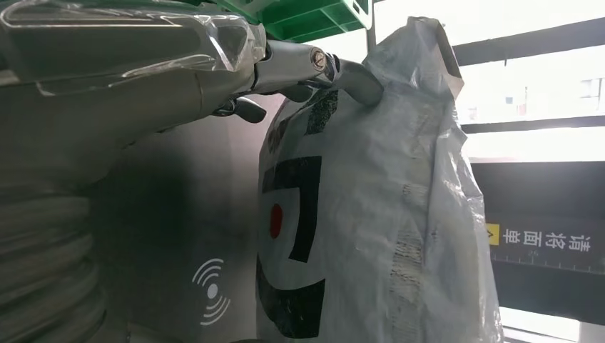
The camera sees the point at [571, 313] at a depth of 23.7 centimeters.
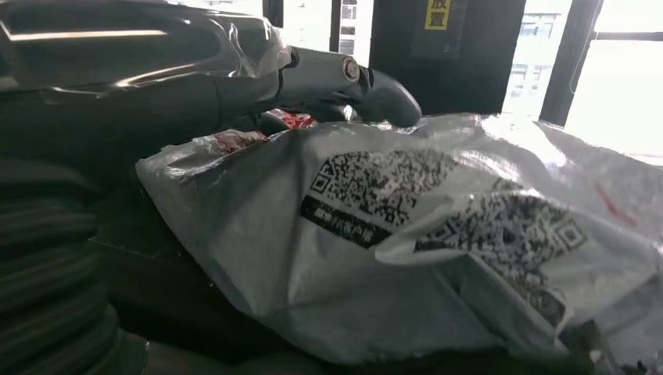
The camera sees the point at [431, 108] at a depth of 31.6 centimeters.
